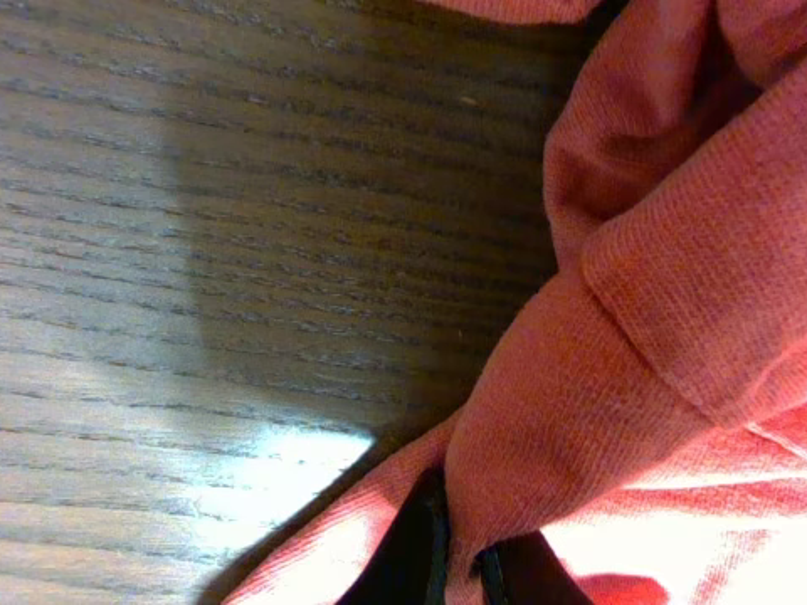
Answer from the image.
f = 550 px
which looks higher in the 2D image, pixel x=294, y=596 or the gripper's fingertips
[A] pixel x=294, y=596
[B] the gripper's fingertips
[B] the gripper's fingertips

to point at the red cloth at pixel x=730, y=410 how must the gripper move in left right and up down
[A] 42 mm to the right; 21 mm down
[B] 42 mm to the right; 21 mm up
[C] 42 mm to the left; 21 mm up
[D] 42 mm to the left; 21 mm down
[B] 42 mm to the right; 21 mm up

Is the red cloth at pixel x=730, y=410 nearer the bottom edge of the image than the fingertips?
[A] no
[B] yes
[A] no

